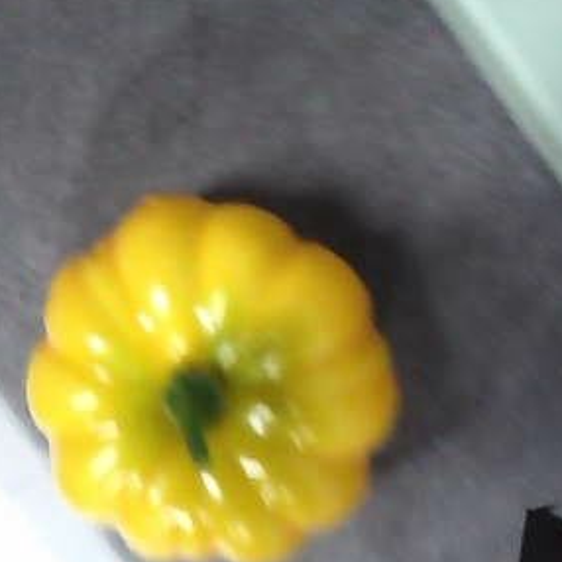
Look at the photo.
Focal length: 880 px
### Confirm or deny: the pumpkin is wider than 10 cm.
no

